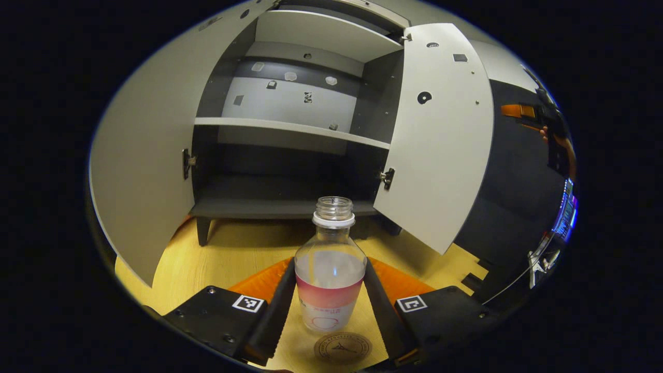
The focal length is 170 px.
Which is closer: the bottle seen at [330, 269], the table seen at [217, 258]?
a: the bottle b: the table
a
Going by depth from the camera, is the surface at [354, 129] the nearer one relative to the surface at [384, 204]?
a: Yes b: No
b
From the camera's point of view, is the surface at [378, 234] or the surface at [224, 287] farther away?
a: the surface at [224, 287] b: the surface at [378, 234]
b
